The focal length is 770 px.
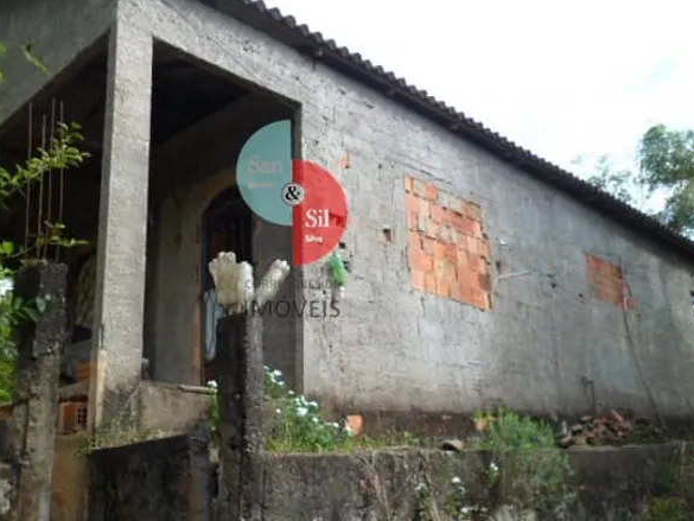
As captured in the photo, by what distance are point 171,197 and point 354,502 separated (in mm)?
5265

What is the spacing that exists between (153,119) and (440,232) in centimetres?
360

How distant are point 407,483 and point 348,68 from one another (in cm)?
437

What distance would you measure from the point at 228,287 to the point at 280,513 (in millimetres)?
1406

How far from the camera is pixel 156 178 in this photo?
9529 mm

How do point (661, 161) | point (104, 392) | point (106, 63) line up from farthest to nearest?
point (661, 161) > point (106, 63) > point (104, 392)

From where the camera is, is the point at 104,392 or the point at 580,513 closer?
the point at 104,392

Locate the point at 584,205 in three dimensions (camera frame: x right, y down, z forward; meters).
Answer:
(3.58, -0.84, 11.90)

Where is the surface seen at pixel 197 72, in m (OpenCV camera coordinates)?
(-1.54, -1.93, 7.76)

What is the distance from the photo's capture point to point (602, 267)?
11.9 m

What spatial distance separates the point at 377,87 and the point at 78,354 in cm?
485

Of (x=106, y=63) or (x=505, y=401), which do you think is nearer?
(x=106, y=63)

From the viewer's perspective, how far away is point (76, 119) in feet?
26.5

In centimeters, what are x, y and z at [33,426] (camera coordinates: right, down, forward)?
(-149, 79, 361)

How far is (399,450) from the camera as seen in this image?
565 centimetres

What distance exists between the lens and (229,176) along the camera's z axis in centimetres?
853

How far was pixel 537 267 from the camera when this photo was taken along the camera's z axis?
33.7 ft

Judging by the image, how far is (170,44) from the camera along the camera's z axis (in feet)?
21.2

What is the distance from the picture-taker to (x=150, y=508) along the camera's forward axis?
456 cm

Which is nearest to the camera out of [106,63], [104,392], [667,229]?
[104,392]

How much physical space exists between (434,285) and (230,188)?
252 cm

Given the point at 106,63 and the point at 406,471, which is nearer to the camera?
the point at 406,471

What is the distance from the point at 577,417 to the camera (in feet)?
33.8
